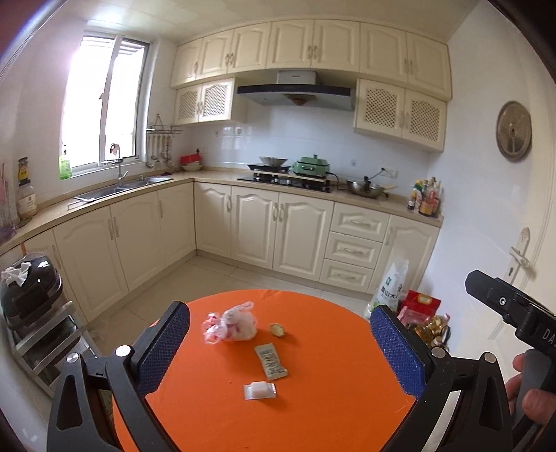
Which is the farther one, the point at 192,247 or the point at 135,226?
the point at 192,247

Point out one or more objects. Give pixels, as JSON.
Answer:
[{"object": "orange table", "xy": [330, 399]}]

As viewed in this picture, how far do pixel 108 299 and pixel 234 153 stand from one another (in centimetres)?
155.5

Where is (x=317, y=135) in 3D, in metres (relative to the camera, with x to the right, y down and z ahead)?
(0.328, -0.815, 1.517)

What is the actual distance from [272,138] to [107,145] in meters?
1.470

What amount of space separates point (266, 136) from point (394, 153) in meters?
1.037

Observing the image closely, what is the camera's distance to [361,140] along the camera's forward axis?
1.416 meters

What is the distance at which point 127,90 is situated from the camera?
1.334 metres

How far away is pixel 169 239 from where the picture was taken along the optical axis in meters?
1.470

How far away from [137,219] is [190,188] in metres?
0.567

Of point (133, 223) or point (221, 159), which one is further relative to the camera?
point (221, 159)

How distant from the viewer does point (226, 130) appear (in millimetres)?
1742

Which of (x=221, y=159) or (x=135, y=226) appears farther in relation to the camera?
(x=221, y=159)

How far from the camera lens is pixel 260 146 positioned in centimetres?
171.9

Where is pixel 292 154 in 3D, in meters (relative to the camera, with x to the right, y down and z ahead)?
(0.136, -0.703, 1.666)

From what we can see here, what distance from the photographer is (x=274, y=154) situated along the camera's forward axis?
5.636ft

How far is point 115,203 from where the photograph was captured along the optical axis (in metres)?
1.003

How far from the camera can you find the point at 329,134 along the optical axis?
1.478 metres
